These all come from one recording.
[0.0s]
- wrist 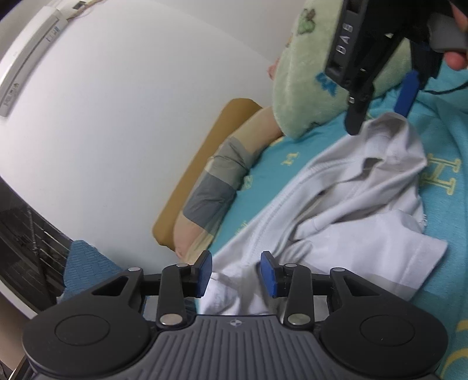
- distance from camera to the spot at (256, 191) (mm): 585
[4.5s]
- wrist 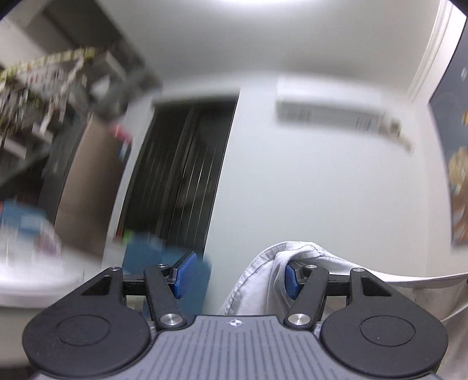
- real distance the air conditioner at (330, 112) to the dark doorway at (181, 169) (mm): 1295
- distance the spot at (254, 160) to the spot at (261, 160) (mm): 44
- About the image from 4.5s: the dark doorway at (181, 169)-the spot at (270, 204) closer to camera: spot at (270, 204)
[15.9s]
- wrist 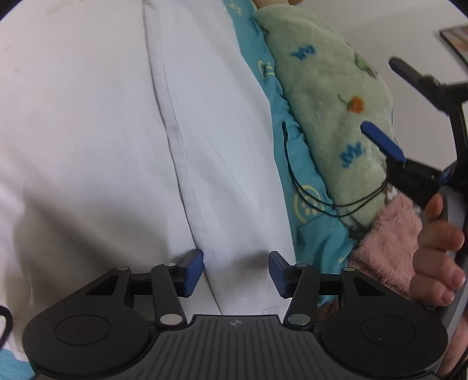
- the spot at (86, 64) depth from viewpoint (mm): 101
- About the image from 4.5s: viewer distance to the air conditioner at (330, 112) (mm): 1461
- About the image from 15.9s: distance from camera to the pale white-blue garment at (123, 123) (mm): 122
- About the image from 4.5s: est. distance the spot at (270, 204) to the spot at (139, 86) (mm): 1862
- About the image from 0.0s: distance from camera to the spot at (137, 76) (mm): 990
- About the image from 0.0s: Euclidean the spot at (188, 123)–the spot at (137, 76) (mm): 432
